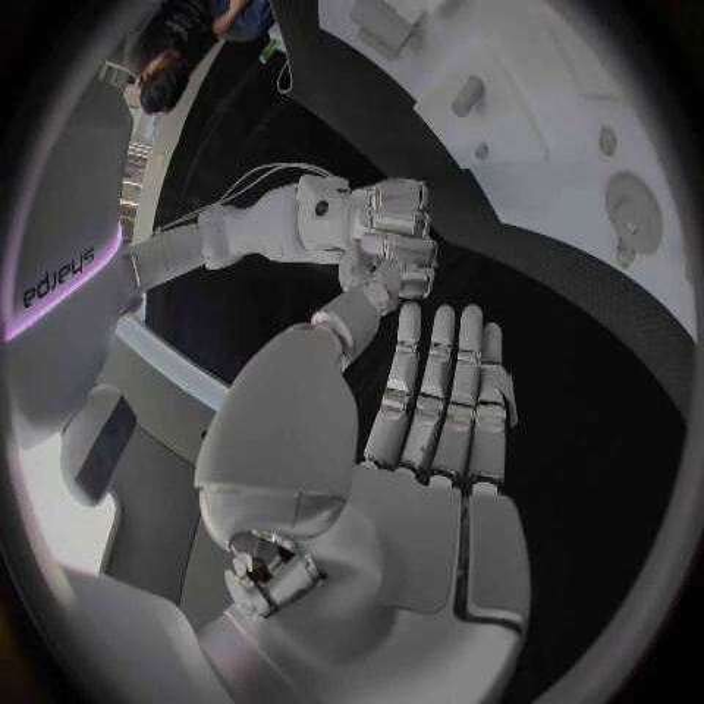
**So which is further, pixel <512, 204> or pixel <500, 169>?**
pixel <512, 204>

**i need the depth for pixel <527, 264>
Use millimetres.**
346

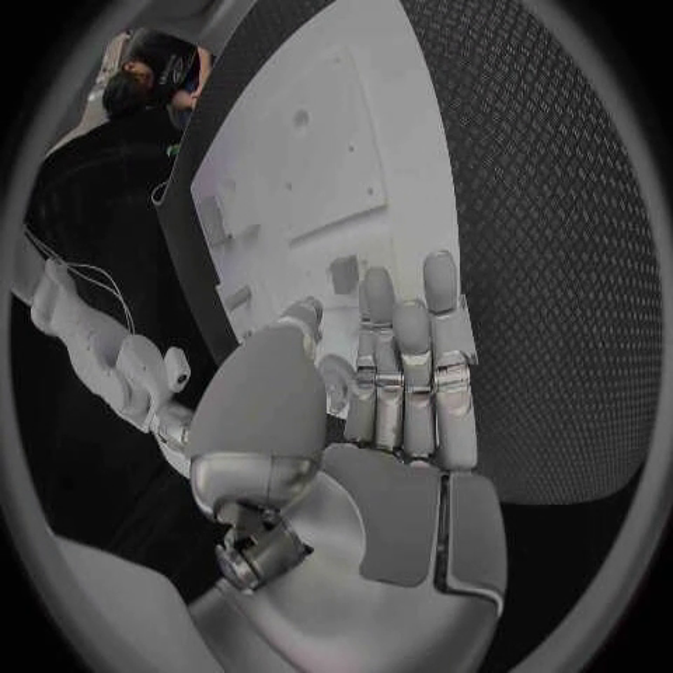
**So which is further, pixel <340, 226> or pixel <321, 265>?**
pixel <321, 265>

**i need the depth for the board at <323, 125>
Use millimetres.**
117

